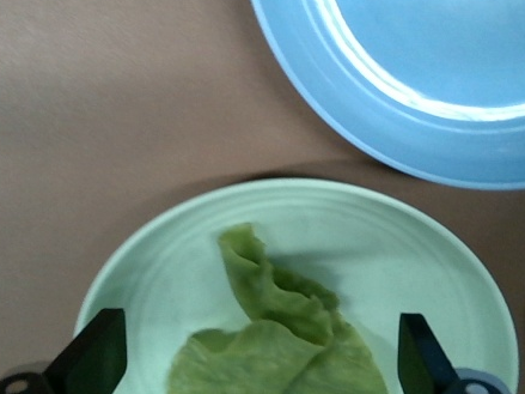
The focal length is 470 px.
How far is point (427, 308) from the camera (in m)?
0.21
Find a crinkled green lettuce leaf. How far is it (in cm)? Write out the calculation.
Location: (282, 358)
Endpoints: (219, 329), (387, 392)
Apparent size = sqrt((387 - 219)**2 + (392 - 329)**2) = 179 px
Real size ~ 8.5 cm
Distance = focal length * real size / apparent size = 470 * 8.5 / 179 = 22.3 cm
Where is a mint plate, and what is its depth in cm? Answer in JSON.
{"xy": [408, 250], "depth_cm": 20.1}
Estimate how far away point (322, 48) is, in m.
0.17
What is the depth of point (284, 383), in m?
0.22
